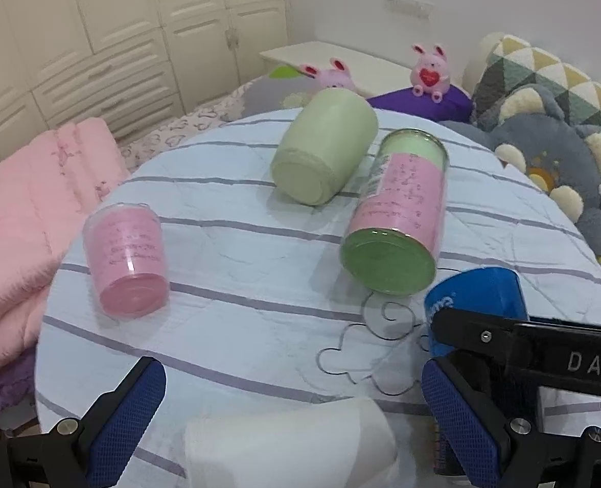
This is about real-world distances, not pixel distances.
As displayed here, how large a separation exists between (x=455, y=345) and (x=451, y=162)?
0.842 feet

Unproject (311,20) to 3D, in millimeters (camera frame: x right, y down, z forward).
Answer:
(77, -1324, 1515)

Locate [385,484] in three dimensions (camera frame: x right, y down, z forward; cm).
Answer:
(4.1, 10.9, 11.0)

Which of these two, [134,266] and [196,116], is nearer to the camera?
[134,266]

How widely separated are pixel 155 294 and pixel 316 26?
1.858 meters

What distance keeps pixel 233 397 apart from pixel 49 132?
1.435m

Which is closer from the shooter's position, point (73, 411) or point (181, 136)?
point (73, 411)

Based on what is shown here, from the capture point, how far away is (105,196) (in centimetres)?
72.4

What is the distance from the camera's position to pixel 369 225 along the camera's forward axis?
0.186 metres

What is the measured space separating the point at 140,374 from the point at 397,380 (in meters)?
0.150

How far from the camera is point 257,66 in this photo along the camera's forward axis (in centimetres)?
180.8

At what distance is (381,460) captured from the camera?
10.7 cm

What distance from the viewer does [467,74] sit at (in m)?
0.796

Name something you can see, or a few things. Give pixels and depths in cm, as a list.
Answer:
- pink-and-green jar (396, 214): 18.5 cm
- can (478, 301): 14.8 cm
- striped cloth (248, 301): 22.1 cm
- white paper cup (289, 465): 10.0 cm
- green cup (324, 153): 24.8 cm
- pink tumbler (128, 260): 19.3 cm

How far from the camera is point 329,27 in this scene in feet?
4.760

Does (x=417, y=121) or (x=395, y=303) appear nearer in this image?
(x=395, y=303)

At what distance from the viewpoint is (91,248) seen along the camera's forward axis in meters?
0.195

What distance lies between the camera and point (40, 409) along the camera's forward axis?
0.160 meters
